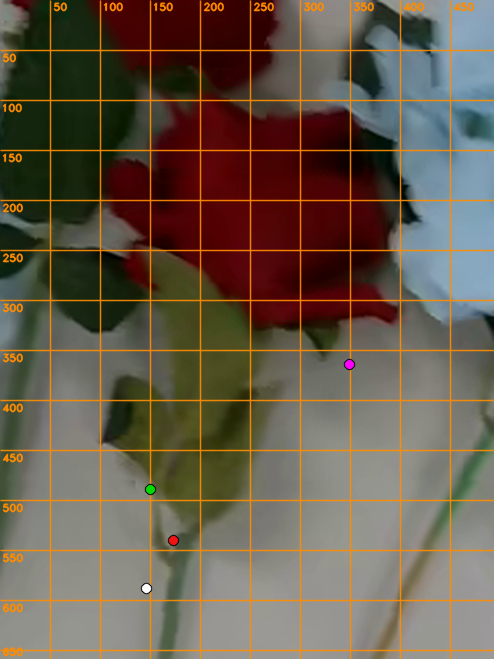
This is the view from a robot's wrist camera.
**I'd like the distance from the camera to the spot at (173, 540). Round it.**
0.28 m.

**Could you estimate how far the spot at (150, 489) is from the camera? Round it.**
0.28 m.

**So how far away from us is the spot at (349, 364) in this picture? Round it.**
0.27 m.

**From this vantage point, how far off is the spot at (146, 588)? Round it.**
0.28 m.

